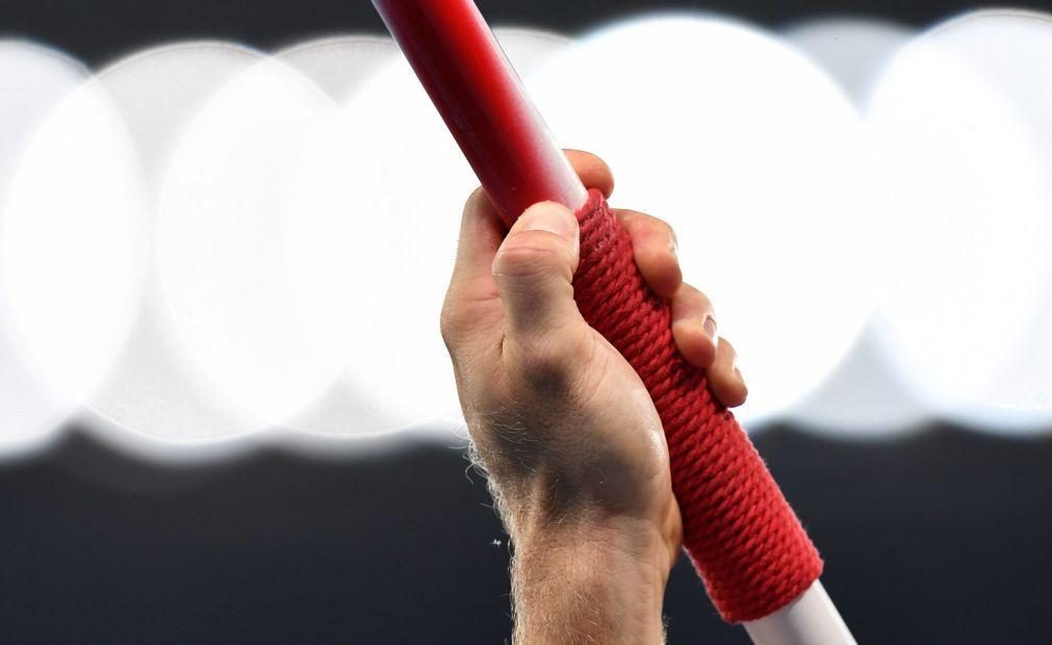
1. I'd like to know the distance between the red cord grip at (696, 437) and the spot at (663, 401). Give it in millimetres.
Measured point to point, the red cord grip at (696, 437) and the spot at (663, 401) are 16 mm apart.
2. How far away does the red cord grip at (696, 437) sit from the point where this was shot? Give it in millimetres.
The red cord grip at (696, 437) is at a depth of 494 mm.
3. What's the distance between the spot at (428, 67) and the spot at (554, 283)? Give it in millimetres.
The distance of the spot at (428, 67) from the spot at (554, 283) is about 76 mm.
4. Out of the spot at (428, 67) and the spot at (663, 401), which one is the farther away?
Between the spot at (428, 67) and the spot at (663, 401), the one lying at greater depth is the spot at (663, 401).
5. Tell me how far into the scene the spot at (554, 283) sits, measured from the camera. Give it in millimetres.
In camera coordinates, the spot at (554, 283) has a depth of 449 mm.
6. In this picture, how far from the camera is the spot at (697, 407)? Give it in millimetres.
The distance between the lens and the spot at (697, 407) is 498 mm.
